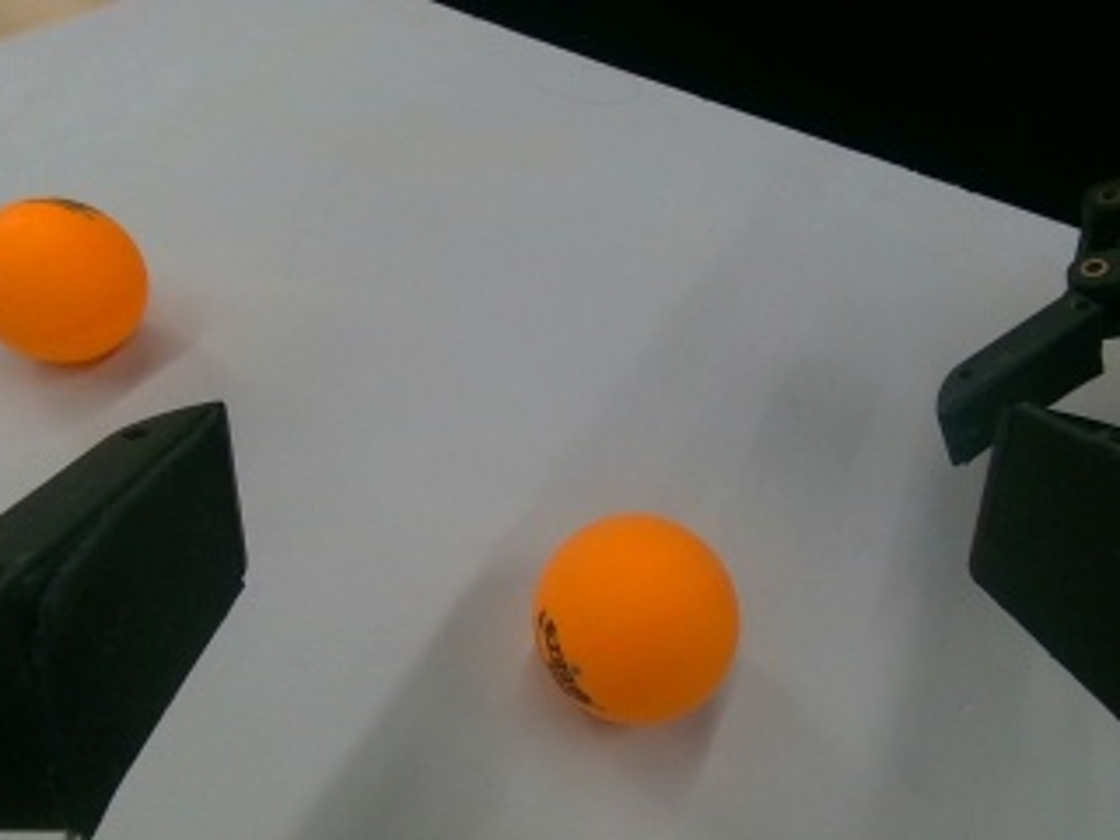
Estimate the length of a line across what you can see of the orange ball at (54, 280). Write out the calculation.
True size: about 3.8 cm
Endpoints: (54, 201), (54, 362)
Apparent size = 362 - 201 = 161 px
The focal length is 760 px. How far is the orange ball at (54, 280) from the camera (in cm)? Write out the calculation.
Distance = focal length * true size / apparent size = 760 * 3.8 / 161 = 17.9 cm
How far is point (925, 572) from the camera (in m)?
0.193
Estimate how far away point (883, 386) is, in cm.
23.9
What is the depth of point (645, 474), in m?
0.202
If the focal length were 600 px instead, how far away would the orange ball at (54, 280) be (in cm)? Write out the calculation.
Distance = focal length * true size / apparent size = 600 * 3.8 / 161 = 14.2 cm
